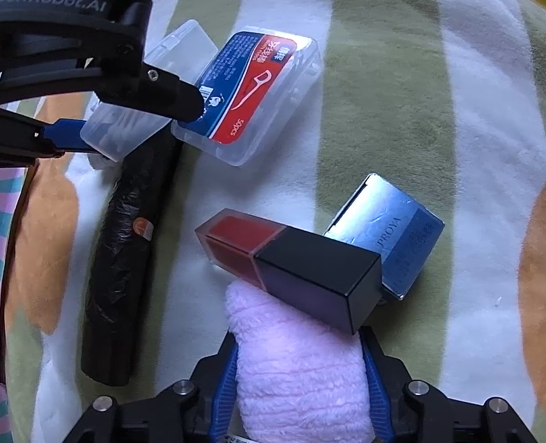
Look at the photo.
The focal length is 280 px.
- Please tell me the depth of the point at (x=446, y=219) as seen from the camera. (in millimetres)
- I'd estimate 116 millimetres.
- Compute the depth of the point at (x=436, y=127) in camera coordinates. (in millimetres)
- Estimated at 121 millimetres.
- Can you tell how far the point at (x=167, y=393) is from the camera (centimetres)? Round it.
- It's about 7 centimetres away.
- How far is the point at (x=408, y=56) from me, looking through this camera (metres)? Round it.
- Estimated at 0.13 metres.
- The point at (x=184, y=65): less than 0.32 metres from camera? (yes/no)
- yes
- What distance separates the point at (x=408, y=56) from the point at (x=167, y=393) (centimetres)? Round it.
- I'd say 19 centimetres.
